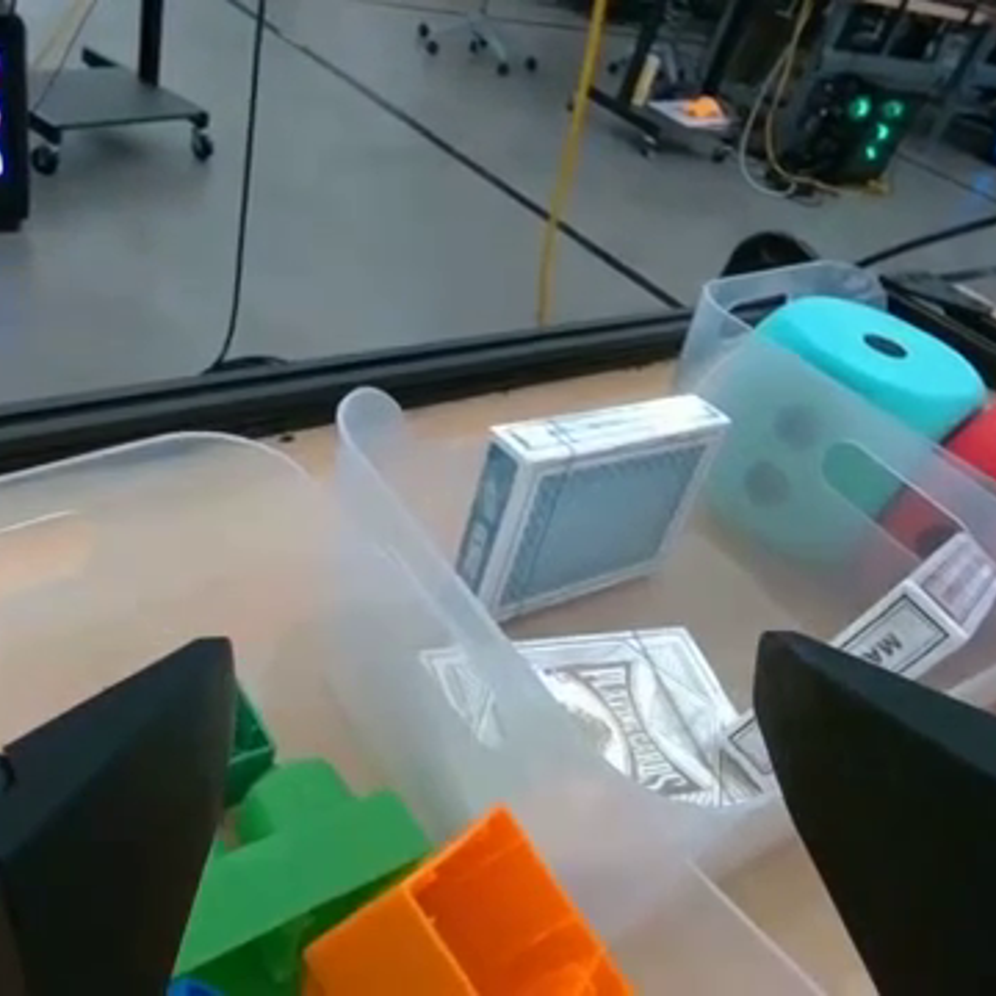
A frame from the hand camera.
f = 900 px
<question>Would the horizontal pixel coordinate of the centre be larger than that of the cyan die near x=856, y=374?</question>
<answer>No</answer>
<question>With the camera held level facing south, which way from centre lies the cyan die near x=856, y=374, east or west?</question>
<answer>West</answer>
